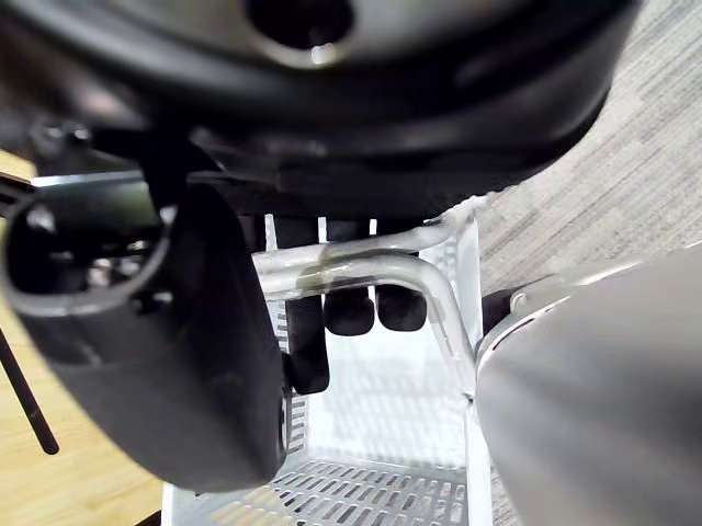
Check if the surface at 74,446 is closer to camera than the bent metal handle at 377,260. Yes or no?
no
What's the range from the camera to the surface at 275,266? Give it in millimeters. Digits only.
89
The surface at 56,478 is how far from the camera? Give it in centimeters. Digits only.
32.7
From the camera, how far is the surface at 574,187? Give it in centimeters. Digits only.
58.3
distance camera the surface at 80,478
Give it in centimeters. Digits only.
34.4
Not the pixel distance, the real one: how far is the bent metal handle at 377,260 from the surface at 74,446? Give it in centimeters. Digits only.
46.3
